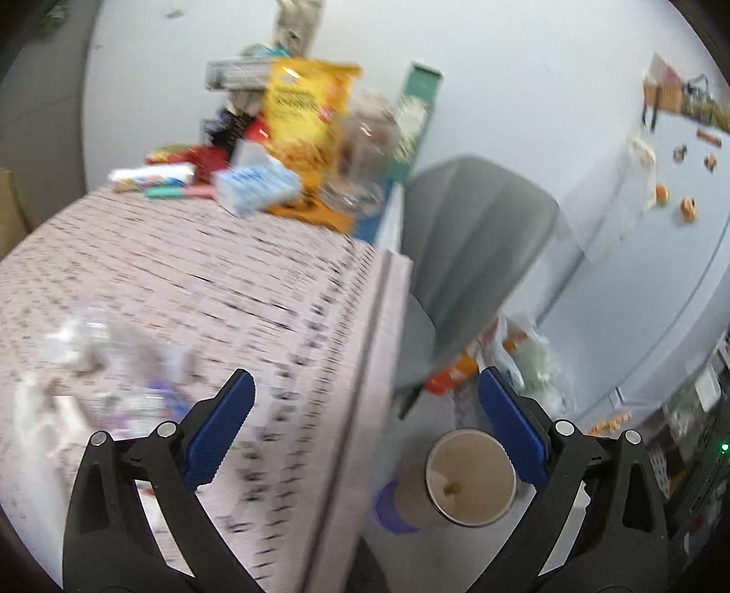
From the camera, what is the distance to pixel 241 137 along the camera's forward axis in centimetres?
64.0

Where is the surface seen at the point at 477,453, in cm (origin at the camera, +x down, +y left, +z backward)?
(40.6, -28.4, -58.2)

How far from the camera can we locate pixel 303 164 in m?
0.553

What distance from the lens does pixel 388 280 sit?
379mm

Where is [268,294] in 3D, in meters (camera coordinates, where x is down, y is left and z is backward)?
(0.003, 0.106, -0.297)

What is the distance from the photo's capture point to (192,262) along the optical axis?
30.4cm

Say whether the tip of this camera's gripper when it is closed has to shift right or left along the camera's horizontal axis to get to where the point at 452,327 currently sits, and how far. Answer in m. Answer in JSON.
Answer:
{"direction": "right", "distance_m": 0.221}

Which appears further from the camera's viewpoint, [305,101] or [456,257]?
[456,257]

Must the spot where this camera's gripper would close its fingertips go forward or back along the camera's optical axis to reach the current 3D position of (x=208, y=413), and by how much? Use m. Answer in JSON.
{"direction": "back", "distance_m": 0.056}

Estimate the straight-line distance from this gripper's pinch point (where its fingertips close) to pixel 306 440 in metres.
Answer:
0.107

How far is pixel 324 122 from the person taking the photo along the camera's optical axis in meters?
0.507

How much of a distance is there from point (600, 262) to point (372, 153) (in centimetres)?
86.9

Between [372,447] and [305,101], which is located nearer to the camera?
[372,447]

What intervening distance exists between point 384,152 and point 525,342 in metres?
0.793

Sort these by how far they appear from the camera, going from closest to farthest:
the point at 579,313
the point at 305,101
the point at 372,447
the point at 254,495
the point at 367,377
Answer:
the point at 254,495 → the point at 372,447 → the point at 367,377 → the point at 305,101 → the point at 579,313

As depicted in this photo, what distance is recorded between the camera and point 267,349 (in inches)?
9.61

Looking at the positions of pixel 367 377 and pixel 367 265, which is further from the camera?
pixel 367 265

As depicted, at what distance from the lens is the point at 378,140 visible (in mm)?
426

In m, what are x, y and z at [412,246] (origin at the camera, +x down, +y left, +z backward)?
(-0.142, -0.146, -0.844)

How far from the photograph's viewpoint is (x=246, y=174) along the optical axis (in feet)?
1.297

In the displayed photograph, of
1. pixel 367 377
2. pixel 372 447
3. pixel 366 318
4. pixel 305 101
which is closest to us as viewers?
pixel 372 447

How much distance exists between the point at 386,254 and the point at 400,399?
819mm

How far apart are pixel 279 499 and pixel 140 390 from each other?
4.73 inches

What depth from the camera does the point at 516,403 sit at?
0.081 m

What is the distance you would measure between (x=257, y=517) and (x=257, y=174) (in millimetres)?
451

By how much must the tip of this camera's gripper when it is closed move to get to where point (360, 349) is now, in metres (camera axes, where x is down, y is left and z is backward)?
(0.022, 0.004, -0.143)

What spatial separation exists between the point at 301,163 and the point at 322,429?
1.741 feet
